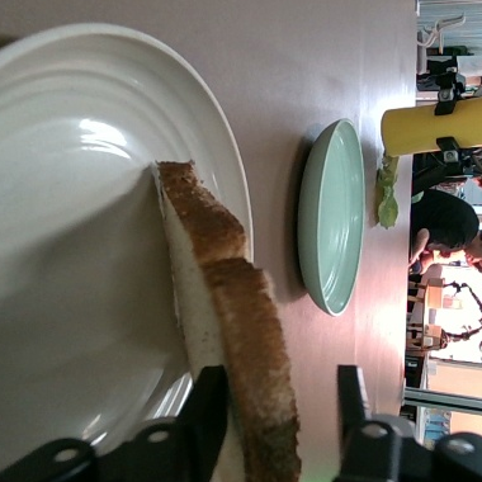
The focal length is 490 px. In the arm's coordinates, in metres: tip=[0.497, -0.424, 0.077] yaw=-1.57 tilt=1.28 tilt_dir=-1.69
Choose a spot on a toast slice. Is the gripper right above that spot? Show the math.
Toast slice: pixel (226, 308)
Going straight down, the gripper lands at: (96, 363)
Error right in the image ≈ -0.018 m (as if seen from straight overhead; perspective puts the point's pixel right of the landing spot)
Error up in the image ≈ 0.037 m
Image right, in the arm's axes = (cos(yaw), sin(yaw)) = (cos(-1.57), sin(-1.57)) = (0.001, -1.000)
Image up, in the arm's axes = (-sin(yaw), cos(yaw)) = (1.000, 0.001)
Move = error right × image right + error up × image up = -0.018 × (0.001, -1.000) + 0.037 × (1.000, 0.001) = (0.037, 0.018) m
Goal = tip + move = (0.497, -0.424) + (0.037, 0.018) = (0.534, -0.406) m
Distance to move = √(0.037² + 0.018²) = 0.041 m
Lined up (within 0.02 m)? 0.041 ≥ 0.02, so no
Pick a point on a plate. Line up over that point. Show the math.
Plate: pixel (332, 192)
Going straight down, the gripper lands at: (96, 363)
Error right in the image ≈ 0.384 m
Error up in the image ≈ -0.001 m
Image right, in the arm's axes = (cos(yaw), sin(yaw)) = (cos(-1.57), sin(-1.57)) = (0.001, -1.000)
Image up, in the arm's axes = (-sin(yaw), cos(yaw)) = (1.000, 0.001)
Move = error right × image right + error up × image up = 0.384 × (0.001, -1.000) + (-0.001) × (1.000, 0.001) = (-0.001, -0.384) m
Goal = tip + move = (0.497, -0.424) + (-0.001, -0.384) = (0.496, -0.808) m
Distance to move = √((-0.001)² + (-0.384)²) = 0.384 m
Lined up already (within 0.02 m)? 0.384 ≥ 0.02, so no
